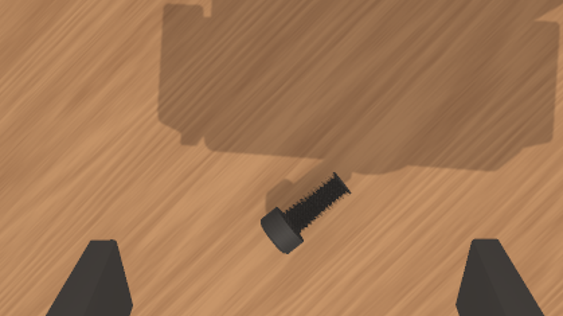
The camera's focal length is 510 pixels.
- gripper to pixel (35, 0): go left or go right?
- Left
- how far is the bolt near (301, 215) away from the gripper tips
- Roughly 4.7 cm
- Distance the end effector must still advance to draw even with pixel (35, 0)?
- Roughly 11.1 cm
